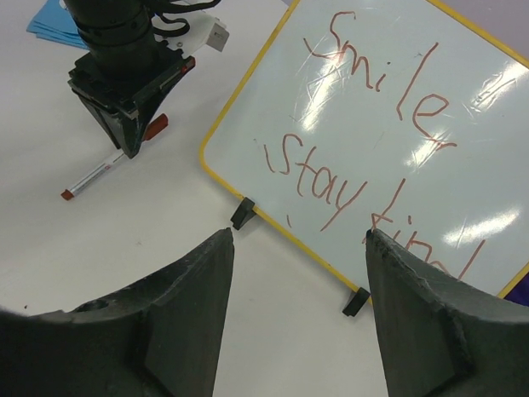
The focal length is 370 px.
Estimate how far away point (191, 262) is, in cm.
10.6
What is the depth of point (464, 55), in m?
0.34
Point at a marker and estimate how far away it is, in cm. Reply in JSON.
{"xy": [160, 122], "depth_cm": 42.5}
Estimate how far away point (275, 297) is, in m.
0.39
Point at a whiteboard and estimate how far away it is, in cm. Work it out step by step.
Position in the image: (393, 128)
Edge pixels: (335, 273), (492, 37)
Size in the image = √((492 - 335)² + (273 - 37)²) = 283 px
Real size ≈ 27.6 cm
Distance = focal length × real size / size in the image = 370 × 27.6 / 283 = 36.1 cm
